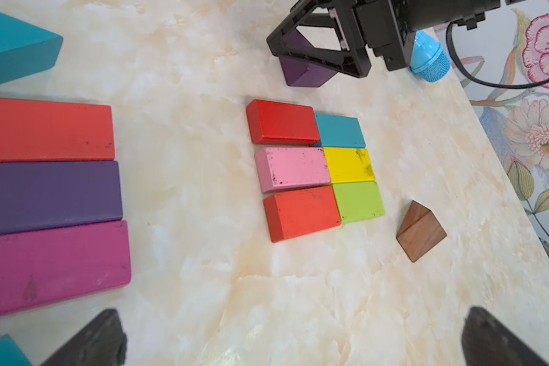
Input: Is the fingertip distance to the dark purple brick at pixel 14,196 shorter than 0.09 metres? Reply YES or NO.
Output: NO
